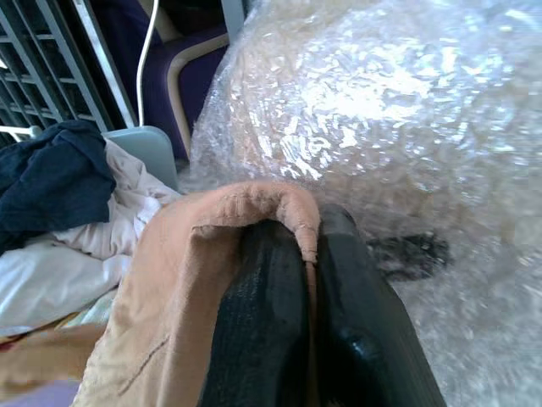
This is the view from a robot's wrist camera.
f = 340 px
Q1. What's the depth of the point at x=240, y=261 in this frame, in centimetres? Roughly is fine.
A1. approximately 8 centimetres

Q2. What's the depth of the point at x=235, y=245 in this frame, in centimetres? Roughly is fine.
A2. approximately 8 centimetres

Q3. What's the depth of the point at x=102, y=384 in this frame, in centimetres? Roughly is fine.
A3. approximately 16 centimetres

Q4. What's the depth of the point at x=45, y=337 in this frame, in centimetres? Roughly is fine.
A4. approximately 32 centimetres

